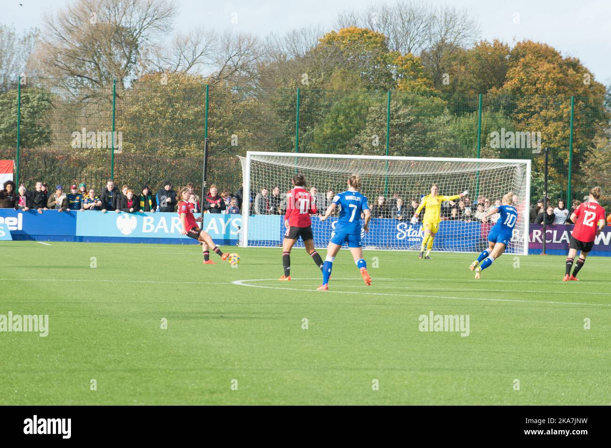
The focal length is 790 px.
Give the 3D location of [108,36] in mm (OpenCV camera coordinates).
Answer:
(-12106, -11515, 48719)

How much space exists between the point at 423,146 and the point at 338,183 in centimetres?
459

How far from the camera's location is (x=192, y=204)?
20.4 m

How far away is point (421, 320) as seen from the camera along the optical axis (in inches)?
396

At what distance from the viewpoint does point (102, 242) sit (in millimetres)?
28703

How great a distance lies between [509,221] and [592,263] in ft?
27.0

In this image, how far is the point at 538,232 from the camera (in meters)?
30.2

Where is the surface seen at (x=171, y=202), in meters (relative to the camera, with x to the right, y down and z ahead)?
(-4.95, -0.78, 29.30)

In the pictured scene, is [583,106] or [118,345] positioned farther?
[583,106]

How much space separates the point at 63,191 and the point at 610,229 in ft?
70.5

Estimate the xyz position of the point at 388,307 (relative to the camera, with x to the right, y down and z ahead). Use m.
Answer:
(1.21, 1.20, 11.48)

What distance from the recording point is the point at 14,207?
28531 millimetres

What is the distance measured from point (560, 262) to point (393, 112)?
11297 mm

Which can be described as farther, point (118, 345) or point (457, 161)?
point (457, 161)

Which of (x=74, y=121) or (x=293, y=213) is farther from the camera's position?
(x=74, y=121)

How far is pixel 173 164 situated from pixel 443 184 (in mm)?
11079

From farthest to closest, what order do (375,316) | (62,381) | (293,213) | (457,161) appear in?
1. (457,161)
2. (293,213)
3. (375,316)
4. (62,381)

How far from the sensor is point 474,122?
33.8 m

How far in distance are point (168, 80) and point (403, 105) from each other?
11803 mm

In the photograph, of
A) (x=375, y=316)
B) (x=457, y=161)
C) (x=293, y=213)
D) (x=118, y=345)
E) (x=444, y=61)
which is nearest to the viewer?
(x=118, y=345)

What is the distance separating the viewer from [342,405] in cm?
554

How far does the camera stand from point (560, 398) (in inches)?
233

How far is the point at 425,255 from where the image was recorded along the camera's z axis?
2472 centimetres
